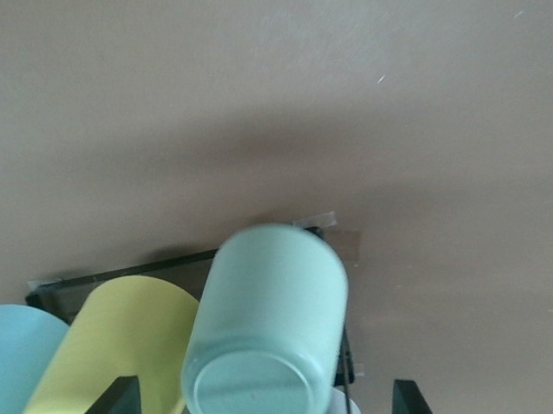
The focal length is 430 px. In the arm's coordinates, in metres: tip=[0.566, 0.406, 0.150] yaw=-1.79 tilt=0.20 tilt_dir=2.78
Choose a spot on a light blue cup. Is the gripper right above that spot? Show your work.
Light blue cup: pixel (267, 331)
Where the gripper would land: (271, 384)
Gap right in the image ≈ -0.001 m
Gap up in the image ≈ 0.020 m
Image right, in the arm's axes = (cos(yaw), sin(yaw)) = (cos(-1.79), sin(-1.79)) = (-0.217, -0.976)
Image up, in the arm's axes = (-sin(yaw), cos(yaw)) = (0.976, -0.217)
Move = gap right * image right + gap up * image up = -0.001 * (-0.217, -0.976) + 0.020 * (0.976, -0.217) = (0.020, -0.003) m
New position = tip + move = (0.566, 0.406) + (0.020, -0.003) = (0.586, 0.403) m
Length of the move = sqrt(0.020^2 + (-0.003)^2) = 0.02022 m
Lined up (within 0.02 m)? 0.02022 >= 0.02, so no
